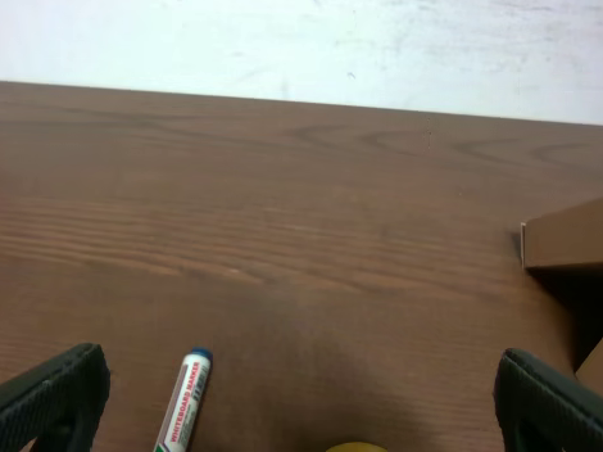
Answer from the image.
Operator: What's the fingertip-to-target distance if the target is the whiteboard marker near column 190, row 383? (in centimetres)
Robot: 15.9 centimetres
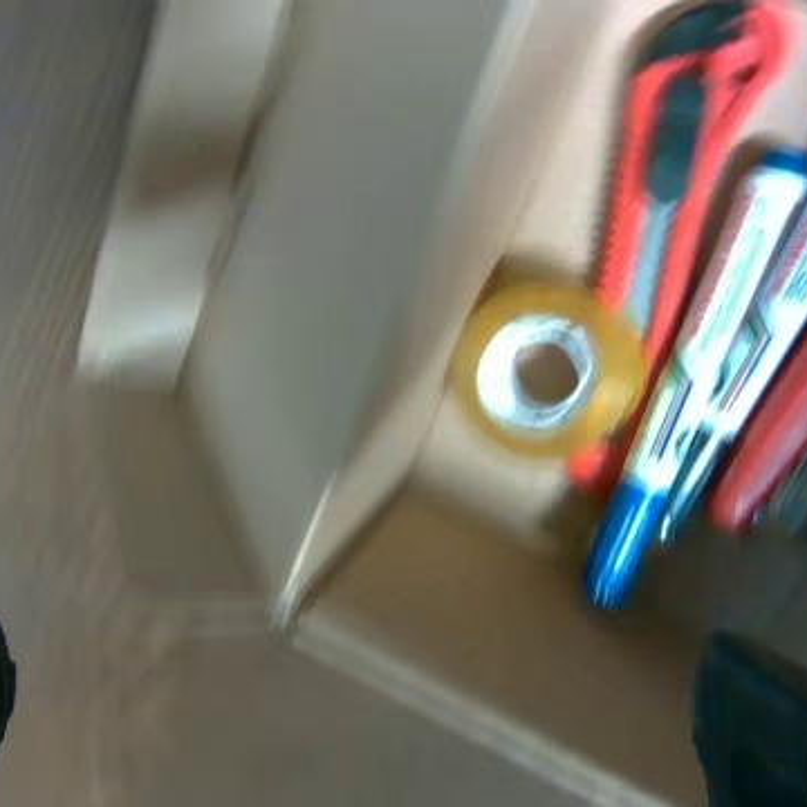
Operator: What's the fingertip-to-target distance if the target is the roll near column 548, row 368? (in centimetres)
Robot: 15.6 centimetres
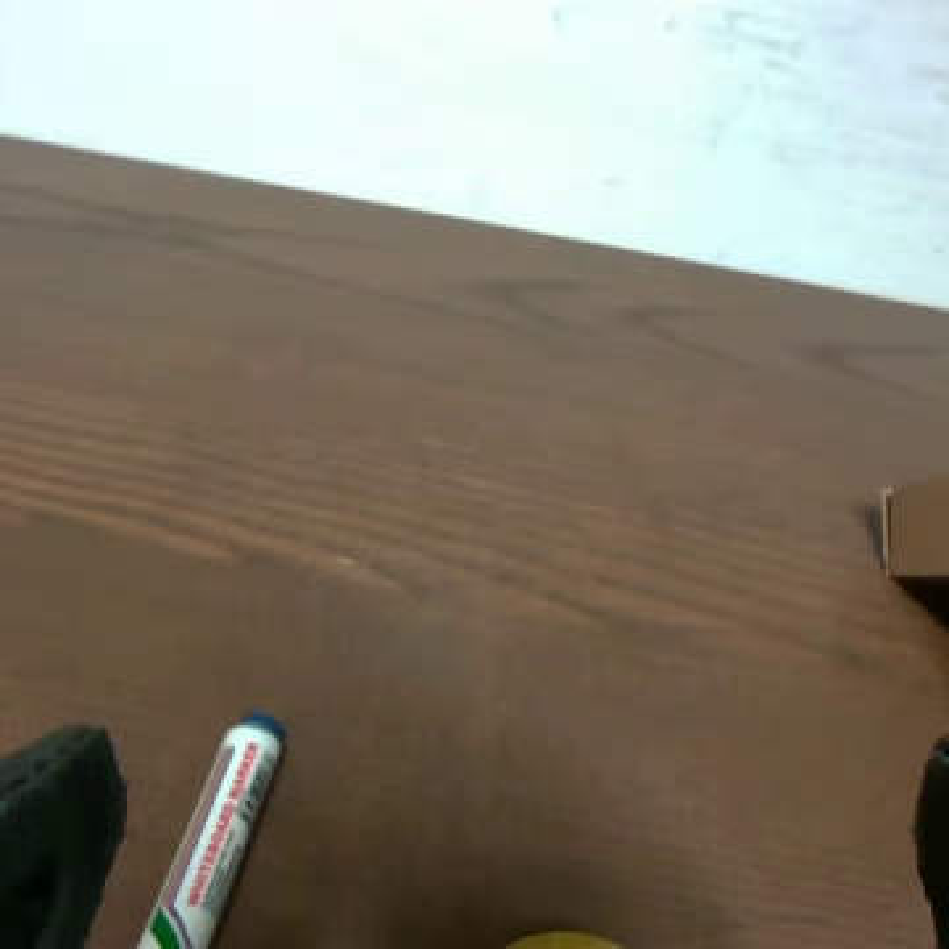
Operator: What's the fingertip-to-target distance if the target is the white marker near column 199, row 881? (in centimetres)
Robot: 15.1 centimetres
